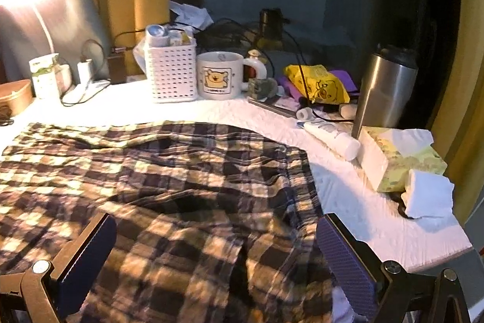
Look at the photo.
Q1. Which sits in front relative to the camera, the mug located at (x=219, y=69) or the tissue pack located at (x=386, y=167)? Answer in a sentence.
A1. For the mug located at (x=219, y=69) versus the tissue pack located at (x=386, y=167), closer to the camera is the tissue pack.

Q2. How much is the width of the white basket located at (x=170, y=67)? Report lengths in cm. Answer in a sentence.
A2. The physical width of the white basket located at (x=170, y=67) comes out to 9.4 cm.

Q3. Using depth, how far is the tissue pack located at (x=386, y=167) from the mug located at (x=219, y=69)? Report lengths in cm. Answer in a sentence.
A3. The 3D distance between the tissue pack located at (x=386, y=167) and the mug located at (x=219, y=69) comes to 33.2 cm.

